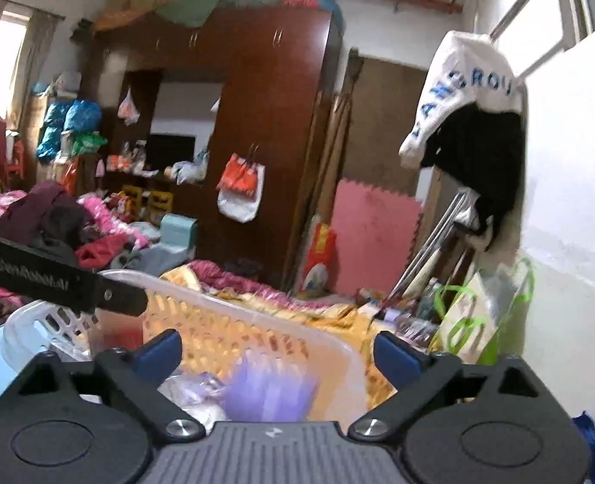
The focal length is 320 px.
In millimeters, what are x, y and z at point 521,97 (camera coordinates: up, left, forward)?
(587, -901, 958)

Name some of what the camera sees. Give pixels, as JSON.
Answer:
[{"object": "purple box", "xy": [270, 396]}]

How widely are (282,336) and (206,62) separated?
8.721 feet

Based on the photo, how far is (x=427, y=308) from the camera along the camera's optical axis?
1.39 metres

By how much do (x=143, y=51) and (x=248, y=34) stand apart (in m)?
1.11

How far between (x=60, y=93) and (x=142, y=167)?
1410mm

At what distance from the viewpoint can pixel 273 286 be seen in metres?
2.48

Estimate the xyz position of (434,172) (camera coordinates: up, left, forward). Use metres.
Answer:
(0.608, -1.177, 2.542)

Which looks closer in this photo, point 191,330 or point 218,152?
point 191,330

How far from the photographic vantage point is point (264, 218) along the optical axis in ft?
7.90

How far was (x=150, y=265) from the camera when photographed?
1319 millimetres

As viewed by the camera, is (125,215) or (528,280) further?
(125,215)

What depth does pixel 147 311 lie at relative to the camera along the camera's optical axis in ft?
1.07

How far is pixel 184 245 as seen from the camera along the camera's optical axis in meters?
2.44

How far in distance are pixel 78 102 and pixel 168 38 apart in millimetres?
1064

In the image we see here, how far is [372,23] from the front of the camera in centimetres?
241.8

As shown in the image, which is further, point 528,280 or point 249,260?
point 249,260

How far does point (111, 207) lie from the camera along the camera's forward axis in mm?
2357
